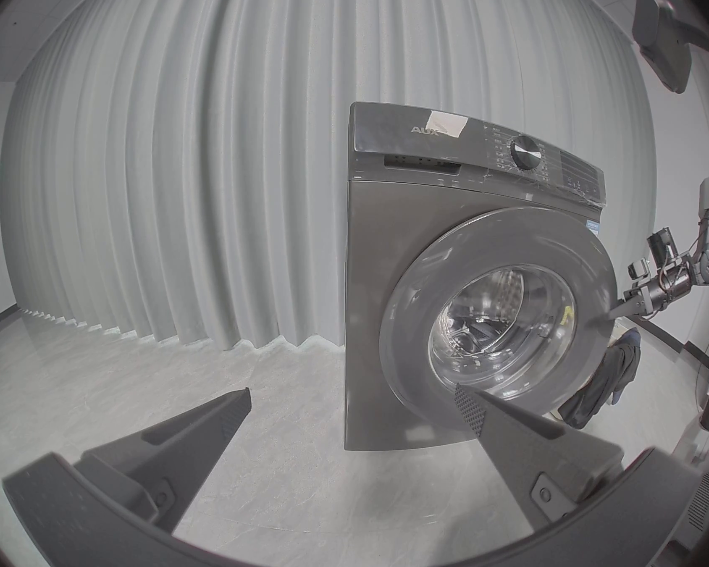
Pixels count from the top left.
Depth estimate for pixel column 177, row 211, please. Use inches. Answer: 29.9 inches
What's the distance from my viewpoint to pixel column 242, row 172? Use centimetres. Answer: 73.5 centimetres
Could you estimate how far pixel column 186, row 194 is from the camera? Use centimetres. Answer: 70.0 centimetres
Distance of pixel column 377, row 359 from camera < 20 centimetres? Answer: no
